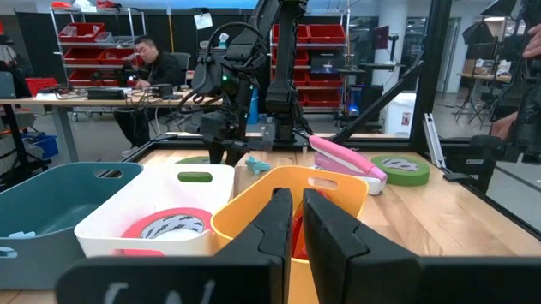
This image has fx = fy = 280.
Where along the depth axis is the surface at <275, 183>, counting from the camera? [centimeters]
42.8 centimeters
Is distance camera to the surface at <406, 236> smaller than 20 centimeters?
no
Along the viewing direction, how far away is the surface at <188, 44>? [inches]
169.7 inches
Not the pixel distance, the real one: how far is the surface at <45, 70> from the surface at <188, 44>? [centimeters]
212.9 centimeters
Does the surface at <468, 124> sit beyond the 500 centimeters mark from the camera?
no
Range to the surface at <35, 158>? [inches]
99.3 inches
